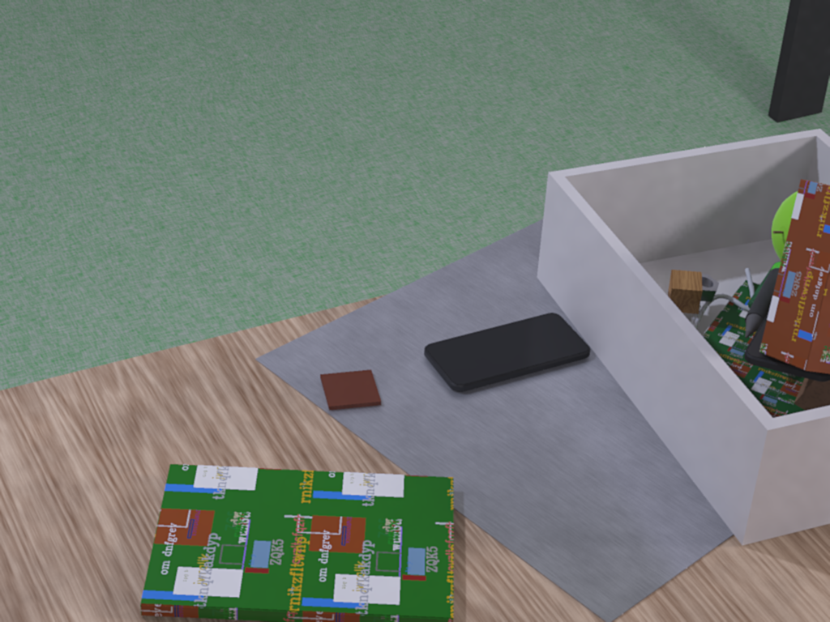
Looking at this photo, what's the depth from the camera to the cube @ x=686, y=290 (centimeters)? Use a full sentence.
Measured from the camera, the cube @ x=686, y=290 is 154 cm away.

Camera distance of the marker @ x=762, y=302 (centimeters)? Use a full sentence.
Measured from the camera, the marker @ x=762, y=302 is 150 cm away.

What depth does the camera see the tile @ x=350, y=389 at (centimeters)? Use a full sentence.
The range from the camera to the tile @ x=350, y=389 is 146 cm.

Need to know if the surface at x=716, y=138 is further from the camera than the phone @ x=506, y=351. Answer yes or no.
yes

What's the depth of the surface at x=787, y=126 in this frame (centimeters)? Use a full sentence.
The surface at x=787, y=126 lies at roughly 367 cm from the camera.

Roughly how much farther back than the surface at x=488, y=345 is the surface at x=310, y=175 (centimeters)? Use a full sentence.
The surface at x=310, y=175 is more remote from the camera than the surface at x=488, y=345 by 188 cm.

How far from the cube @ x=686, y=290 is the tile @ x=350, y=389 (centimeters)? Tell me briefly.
Straight-line distance, the tile @ x=350, y=389 to the cube @ x=686, y=290: 33 cm.

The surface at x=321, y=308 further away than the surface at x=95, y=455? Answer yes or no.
yes

